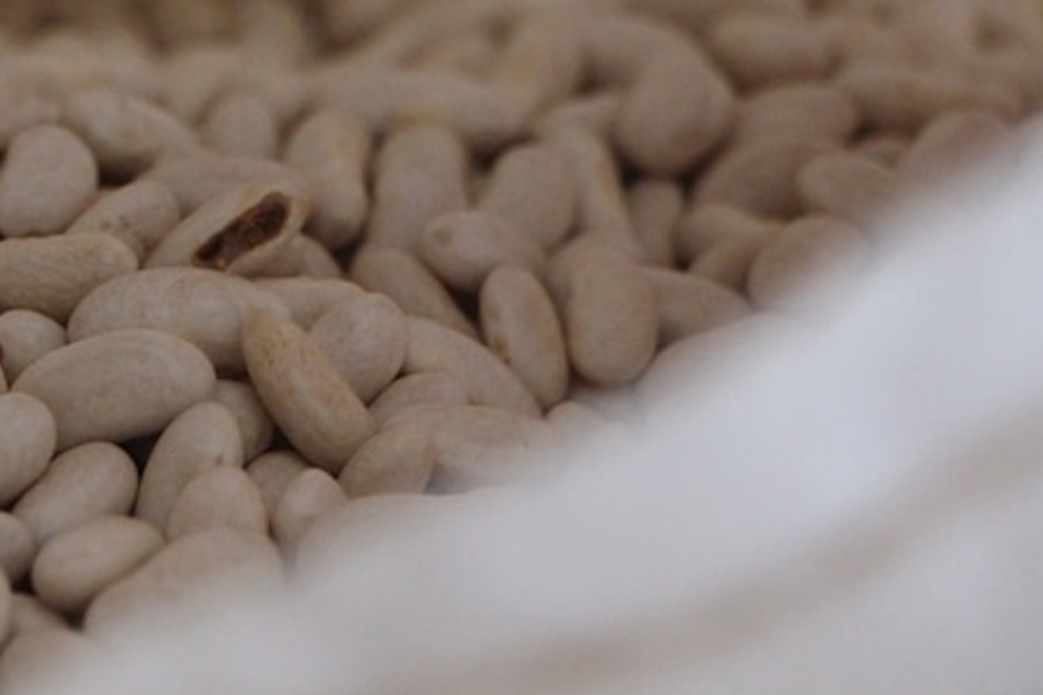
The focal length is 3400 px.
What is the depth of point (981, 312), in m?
0.194
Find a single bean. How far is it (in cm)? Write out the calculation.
Location: (176, 310)
Edges: (76, 305), (281, 312)
Span in the image = sqrt((281 - 76)**2 + (312 - 305)**2) = 205 px
True span ~ 1.4 cm
Depth = focal length * true span / span in the image = 3400 * 1.4 / 205 = 23.2 cm
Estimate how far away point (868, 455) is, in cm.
19.0
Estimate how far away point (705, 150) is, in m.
0.281
